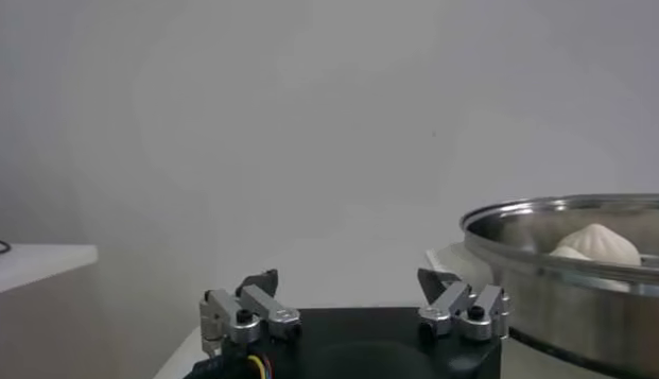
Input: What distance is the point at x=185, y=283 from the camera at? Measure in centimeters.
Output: 68.4 centimeters.
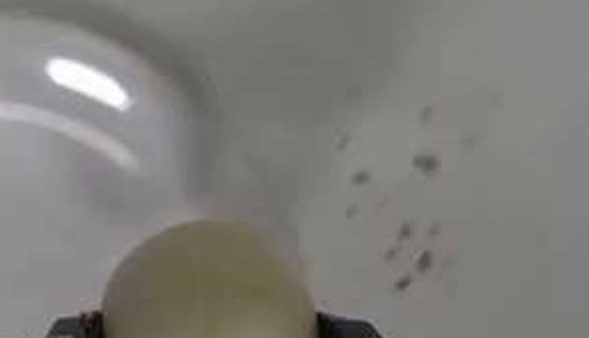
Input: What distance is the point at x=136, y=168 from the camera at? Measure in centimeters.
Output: 31.5 centimeters.
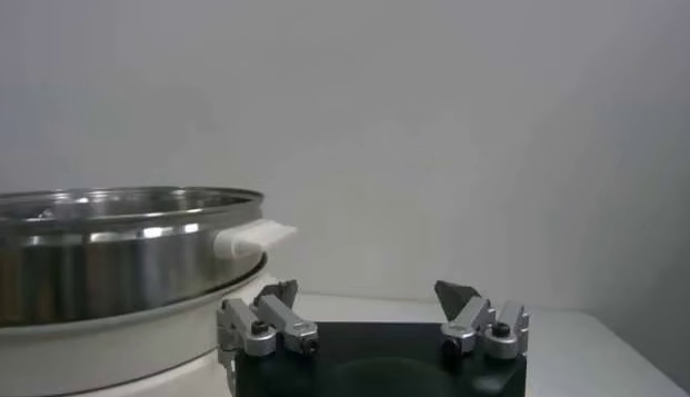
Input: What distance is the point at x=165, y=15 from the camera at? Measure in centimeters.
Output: 66.8 centimeters.
